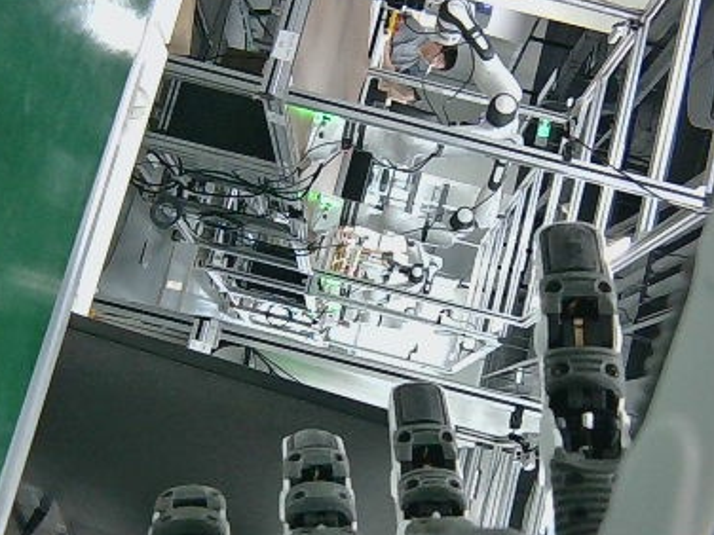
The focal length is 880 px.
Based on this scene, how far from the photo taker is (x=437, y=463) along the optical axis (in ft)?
0.727

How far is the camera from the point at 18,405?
0.232 metres

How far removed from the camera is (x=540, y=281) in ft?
0.654

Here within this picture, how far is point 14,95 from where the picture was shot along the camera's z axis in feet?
0.598

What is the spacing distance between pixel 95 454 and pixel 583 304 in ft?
1.562

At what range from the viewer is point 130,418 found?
56.1cm

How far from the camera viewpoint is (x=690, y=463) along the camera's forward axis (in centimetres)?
6.8

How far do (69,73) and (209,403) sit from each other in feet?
1.020

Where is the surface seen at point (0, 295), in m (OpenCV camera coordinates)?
(-0.081, 0.006, 0.202)

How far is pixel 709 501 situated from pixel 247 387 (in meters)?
0.410

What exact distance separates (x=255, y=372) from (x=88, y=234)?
8.52 inches

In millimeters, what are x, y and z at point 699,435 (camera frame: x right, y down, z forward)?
(27, 13, 68)

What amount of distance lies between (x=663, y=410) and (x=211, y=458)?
519 millimetres

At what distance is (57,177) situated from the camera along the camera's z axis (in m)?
0.219

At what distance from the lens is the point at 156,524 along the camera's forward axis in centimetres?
19.7

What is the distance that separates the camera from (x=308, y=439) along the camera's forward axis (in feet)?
0.766

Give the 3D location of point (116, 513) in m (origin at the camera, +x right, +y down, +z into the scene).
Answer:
(-0.162, 0.166, 0.588)

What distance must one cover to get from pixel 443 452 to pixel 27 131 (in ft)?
0.412
